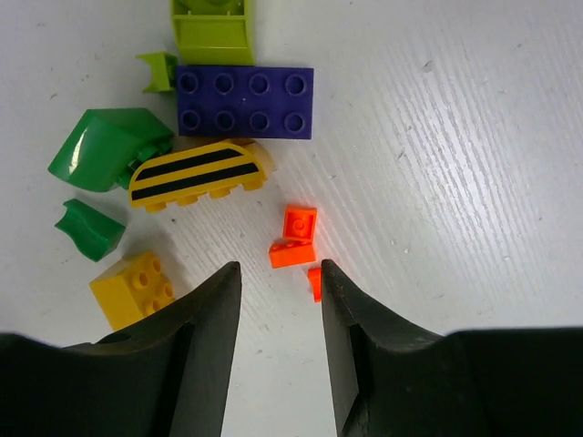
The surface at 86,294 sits 213 millimetres from the camera.
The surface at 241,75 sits 160 millimetres from the camera.
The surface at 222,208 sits 190 millimetres from the camera.
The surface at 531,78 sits 160 millimetres from the camera.
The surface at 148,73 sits 171 millimetres from the camera.
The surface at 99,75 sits 173 millimetres from the camera.
